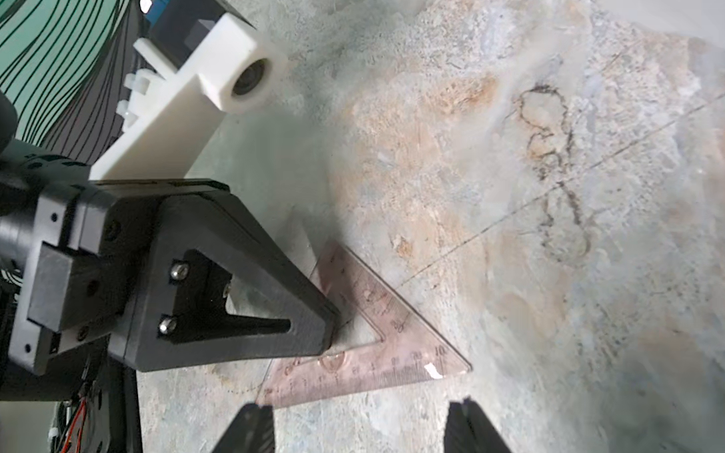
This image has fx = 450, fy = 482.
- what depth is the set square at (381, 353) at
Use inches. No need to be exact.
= 7
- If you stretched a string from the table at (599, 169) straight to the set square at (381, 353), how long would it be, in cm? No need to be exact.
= 9
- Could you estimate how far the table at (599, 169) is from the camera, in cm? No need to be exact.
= 12
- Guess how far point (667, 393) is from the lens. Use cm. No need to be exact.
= 11
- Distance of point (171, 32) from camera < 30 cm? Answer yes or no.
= yes
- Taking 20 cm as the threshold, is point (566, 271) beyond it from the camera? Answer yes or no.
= no
